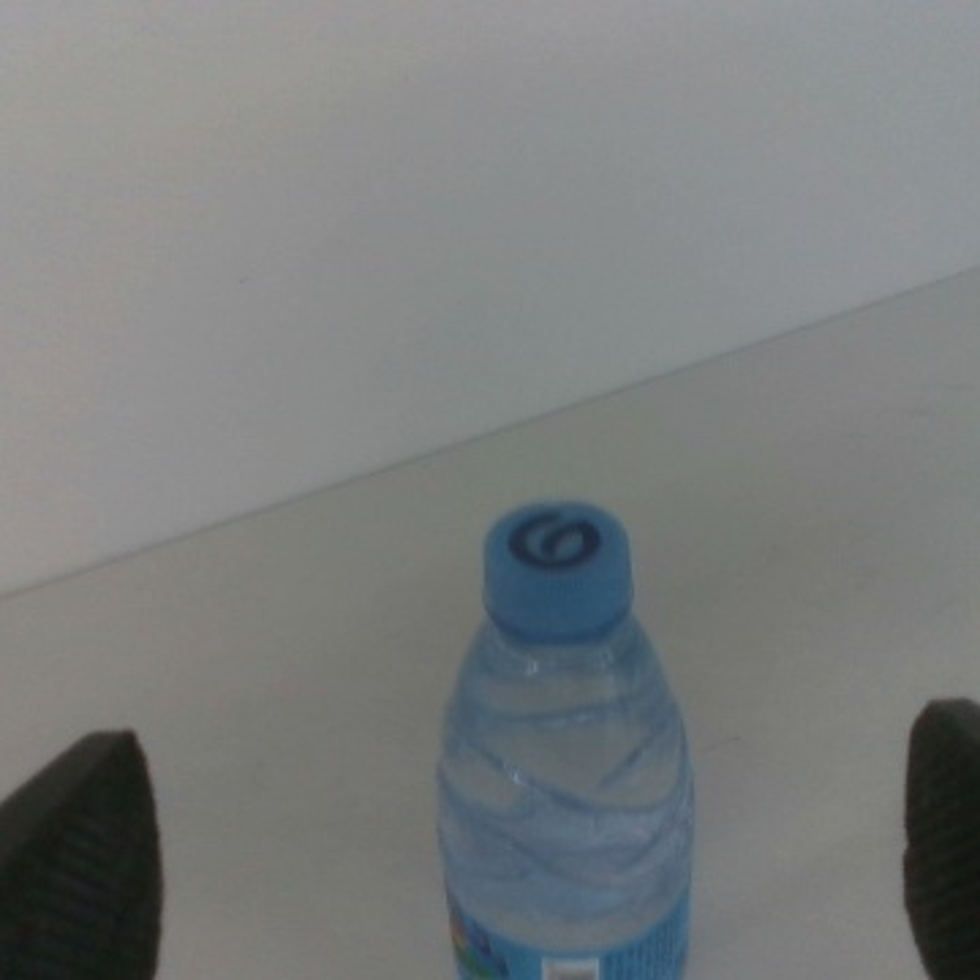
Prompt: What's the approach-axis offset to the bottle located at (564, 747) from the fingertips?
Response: The forward offset of the bottle located at (564, 747) from the gripper's fingertips along the gripper's pointing direction is 0.122 m.

